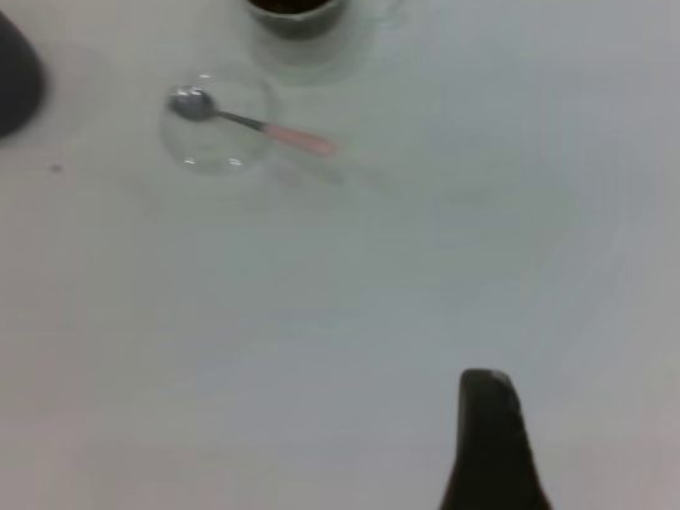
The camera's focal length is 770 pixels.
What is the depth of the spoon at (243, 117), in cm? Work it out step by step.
Real size ≈ 13.1 cm
Opposite edges: (170, 97), (335, 144)
Size in the image = √((335 - 170)² + (144 - 97)²) = 172 px
Distance from the camera = focal length · real size / size in the image = 770 · 13.1 / 172 = 58.6 cm
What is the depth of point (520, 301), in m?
0.504
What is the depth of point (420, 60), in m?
0.584
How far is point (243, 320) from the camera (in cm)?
51.1
